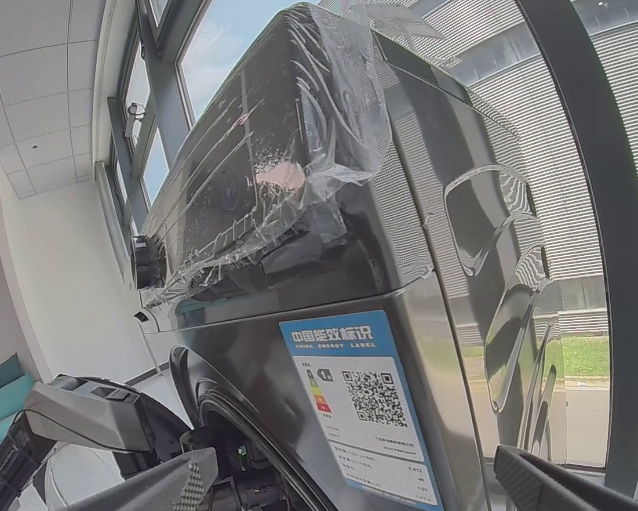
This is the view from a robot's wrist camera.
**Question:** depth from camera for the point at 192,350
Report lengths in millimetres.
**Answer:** around 291 mm

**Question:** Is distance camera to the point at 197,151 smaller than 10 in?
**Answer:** yes

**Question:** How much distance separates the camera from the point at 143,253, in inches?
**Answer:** around 11.8 in

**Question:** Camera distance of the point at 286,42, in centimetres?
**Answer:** around 10.6 cm

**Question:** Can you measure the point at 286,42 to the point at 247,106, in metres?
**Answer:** around 0.032 m

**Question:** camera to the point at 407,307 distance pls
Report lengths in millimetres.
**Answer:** around 104 mm

